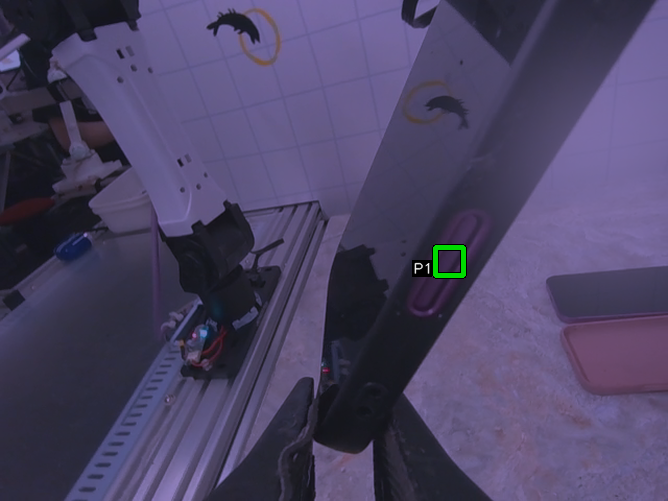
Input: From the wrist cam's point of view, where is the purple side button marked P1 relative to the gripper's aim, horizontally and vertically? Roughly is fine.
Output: The move is 14mm to the right and 46mm up.
